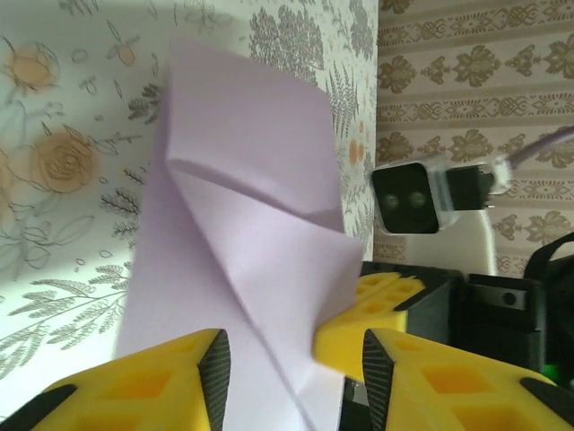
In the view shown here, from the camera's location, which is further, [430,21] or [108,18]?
[430,21]

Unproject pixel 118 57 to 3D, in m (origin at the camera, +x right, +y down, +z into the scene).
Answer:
(-0.086, -0.080, 0.174)

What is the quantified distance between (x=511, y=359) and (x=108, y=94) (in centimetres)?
23.0

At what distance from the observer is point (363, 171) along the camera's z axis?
0.587 meters

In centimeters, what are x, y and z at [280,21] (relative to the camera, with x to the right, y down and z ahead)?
(-0.9, -17.4, 31.1)

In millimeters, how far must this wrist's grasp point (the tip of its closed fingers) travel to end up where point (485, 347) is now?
122

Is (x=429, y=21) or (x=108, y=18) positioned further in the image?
(x=429, y=21)

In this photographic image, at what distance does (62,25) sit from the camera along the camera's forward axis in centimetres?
15.0

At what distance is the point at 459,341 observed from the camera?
0.176m

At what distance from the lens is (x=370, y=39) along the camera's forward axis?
56.6 centimetres

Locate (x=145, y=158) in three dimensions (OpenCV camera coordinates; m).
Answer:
(-0.080, -0.032, 0.194)

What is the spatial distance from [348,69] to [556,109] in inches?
13.99

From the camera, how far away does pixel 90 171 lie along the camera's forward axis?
0.544 feet

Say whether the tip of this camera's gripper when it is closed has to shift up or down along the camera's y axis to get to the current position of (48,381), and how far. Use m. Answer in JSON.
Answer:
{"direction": "down", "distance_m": 0.040}

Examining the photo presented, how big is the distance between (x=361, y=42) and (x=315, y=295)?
49.2cm

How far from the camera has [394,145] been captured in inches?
26.92

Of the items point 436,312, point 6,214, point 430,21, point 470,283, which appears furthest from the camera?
point 430,21

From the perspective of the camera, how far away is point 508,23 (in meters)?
0.566

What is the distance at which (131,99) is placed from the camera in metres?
0.183

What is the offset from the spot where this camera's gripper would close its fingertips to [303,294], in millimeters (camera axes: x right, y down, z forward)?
(4, -1, 55)

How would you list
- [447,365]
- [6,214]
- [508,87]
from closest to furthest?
[447,365], [6,214], [508,87]

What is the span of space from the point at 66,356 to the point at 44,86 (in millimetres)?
121

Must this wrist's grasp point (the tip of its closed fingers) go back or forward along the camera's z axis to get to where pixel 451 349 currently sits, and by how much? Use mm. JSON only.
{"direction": "back", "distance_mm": 19}

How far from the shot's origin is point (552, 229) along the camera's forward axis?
58.2 cm

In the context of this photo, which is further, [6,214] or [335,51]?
[335,51]

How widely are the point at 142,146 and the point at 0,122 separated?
0.214 feet

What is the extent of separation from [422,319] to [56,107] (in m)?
0.184
